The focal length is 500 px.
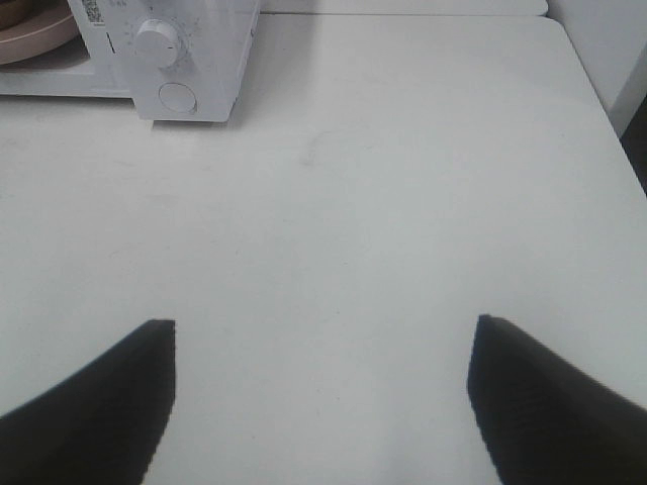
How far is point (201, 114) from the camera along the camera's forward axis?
513 millimetres

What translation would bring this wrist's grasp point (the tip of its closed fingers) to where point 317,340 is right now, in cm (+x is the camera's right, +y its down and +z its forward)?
(-0.5, 5.7, 26.0)

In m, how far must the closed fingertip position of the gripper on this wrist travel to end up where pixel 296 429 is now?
0.245

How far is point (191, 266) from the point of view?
1.397 feet

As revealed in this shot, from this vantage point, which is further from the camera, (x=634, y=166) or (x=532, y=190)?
(x=634, y=166)

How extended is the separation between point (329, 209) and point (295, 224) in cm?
3.5

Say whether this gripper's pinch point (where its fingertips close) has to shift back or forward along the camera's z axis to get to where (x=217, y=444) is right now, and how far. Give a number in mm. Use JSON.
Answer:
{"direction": "forward", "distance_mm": 215}

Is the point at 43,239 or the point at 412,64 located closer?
the point at 43,239

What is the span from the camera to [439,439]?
0.335 meters

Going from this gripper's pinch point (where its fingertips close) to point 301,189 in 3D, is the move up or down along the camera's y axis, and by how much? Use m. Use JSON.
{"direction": "up", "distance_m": 0.063}

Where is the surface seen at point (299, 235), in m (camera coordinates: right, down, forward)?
(-0.021, 0.011, 0.444)

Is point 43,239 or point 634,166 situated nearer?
point 43,239

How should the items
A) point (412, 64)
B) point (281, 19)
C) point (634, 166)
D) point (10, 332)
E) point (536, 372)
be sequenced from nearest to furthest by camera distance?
1. point (536, 372)
2. point (10, 332)
3. point (634, 166)
4. point (412, 64)
5. point (281, 19)

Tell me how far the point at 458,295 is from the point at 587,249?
4.93 inches

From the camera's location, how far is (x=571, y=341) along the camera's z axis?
1.241 ft

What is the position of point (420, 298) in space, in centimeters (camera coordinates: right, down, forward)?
(7.7, 6.0, 40.2)

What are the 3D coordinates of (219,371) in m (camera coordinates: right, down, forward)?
(-0.075, 0.107, 0.367)

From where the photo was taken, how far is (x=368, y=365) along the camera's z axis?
367 millimetres

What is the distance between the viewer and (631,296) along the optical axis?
0.402 m

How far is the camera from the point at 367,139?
1.717ft

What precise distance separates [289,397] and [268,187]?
204mm

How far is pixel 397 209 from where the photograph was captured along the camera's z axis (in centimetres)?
46.2

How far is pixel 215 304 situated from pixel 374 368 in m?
0.134

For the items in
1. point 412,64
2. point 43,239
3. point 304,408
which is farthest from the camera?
point 412,64

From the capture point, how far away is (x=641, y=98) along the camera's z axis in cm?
54.2

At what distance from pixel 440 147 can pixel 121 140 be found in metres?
0.329

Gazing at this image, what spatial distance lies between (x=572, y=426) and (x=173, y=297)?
365 millimetres
